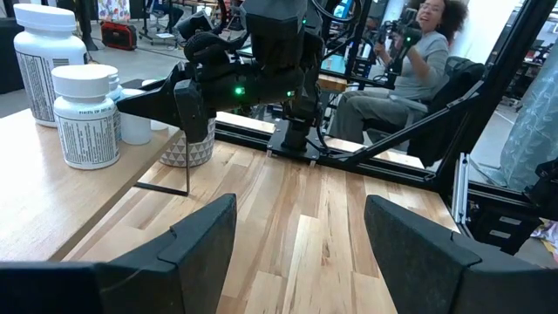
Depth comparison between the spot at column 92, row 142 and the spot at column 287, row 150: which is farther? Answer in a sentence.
Comparing how far the spot at column 92, row 142 and the spot at column 287, row 150 are from the camera, the farther is the spot at column 287, row 150.
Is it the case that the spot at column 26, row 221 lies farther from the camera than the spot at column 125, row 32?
no
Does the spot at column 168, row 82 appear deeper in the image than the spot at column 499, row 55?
no
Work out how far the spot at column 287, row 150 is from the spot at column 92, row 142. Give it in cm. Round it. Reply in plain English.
Straight-line distance, the spot at column 287, row 150 to the spot at column 92, row 142: 46 cm.
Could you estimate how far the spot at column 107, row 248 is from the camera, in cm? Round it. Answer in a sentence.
In camera coordinates, the spot at column 107, row 248 has a depth of 38 cm.
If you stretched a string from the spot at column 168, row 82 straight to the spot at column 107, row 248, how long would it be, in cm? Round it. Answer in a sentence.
distance from the spot at column 168, row 82 to the spot at column 107, row 248 is roughly 25 cm
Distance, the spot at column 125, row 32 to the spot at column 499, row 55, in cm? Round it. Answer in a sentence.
Measured in 3D, the distance from the spot at column 125, row 32 to the spot at column 499, row 55 is 522 cm.
